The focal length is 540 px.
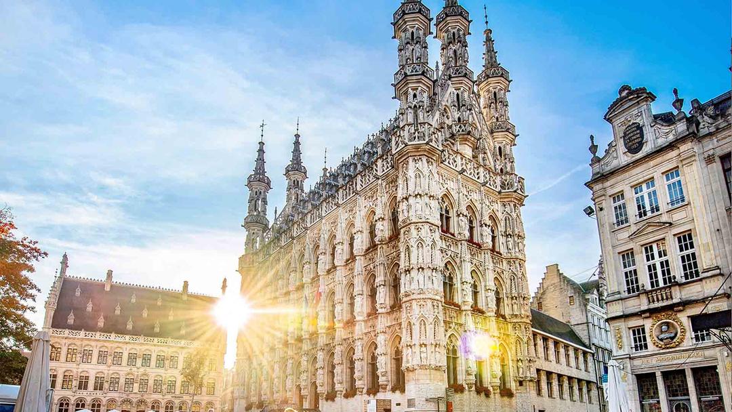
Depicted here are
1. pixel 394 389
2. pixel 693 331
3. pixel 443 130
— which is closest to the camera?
pixel 693 331

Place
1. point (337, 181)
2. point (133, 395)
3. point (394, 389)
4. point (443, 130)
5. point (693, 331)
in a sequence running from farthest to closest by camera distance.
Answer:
point (133, 395) → point (337, 181) → point (443, 130) → point (394, 389) → point (693, 331)

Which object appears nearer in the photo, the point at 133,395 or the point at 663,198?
the point at 663,198

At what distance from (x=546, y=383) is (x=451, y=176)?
18439mm

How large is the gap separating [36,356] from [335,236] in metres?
25.4

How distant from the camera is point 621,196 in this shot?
2739 centimetres

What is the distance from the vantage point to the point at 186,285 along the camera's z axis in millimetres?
78375

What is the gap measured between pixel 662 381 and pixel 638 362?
51.4 inches

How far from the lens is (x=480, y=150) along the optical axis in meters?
39.3

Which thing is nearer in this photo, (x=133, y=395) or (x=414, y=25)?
(x=414, y=25)

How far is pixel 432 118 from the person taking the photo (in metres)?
36.8

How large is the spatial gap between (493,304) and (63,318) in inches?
2133

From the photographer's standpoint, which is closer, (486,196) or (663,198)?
(663,198)

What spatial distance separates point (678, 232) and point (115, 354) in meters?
62.8

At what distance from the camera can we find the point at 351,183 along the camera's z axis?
3988 cm

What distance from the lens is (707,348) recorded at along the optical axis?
878 inches

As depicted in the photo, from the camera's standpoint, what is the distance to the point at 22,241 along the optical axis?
3206 centimetres

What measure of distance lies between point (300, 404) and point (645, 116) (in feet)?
98.6

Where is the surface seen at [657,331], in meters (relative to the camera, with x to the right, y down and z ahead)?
(13.08, 5.62, 24.17)

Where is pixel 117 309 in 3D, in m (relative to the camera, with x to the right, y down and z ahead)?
(-31.56, 13.13, 68.38)

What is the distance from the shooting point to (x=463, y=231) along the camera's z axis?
113 ft

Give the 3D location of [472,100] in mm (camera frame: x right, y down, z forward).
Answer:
(7952, -7901, 40344)

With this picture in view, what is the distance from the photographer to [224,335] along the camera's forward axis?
7556 centimetres
